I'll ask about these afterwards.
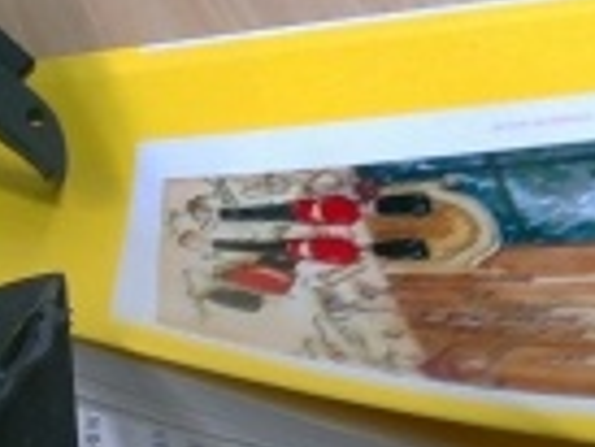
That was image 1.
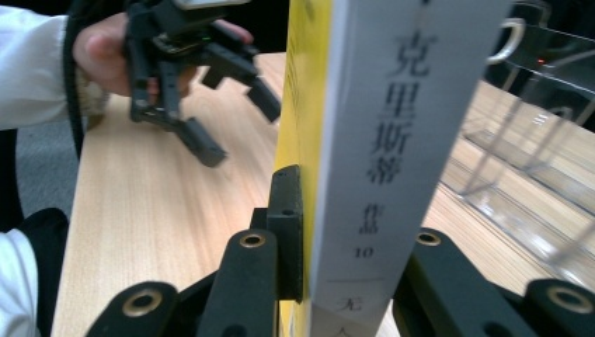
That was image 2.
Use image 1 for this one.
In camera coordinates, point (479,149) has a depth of 8.2 inches.
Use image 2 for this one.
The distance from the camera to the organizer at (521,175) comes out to 12.5 inches.
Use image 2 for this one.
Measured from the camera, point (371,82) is 1.6 inches away.
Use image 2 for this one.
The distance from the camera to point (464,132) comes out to 14.9 inches.
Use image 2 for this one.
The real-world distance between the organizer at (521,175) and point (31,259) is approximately 18.8 inches.
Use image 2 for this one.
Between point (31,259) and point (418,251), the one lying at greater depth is point (31,259).
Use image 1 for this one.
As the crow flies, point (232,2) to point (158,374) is 5.3 inches.
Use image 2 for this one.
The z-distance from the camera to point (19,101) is 11.2 inches.
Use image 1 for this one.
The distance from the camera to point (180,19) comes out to 10.2 inches.
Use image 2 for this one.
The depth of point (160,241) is 8.7 inches.
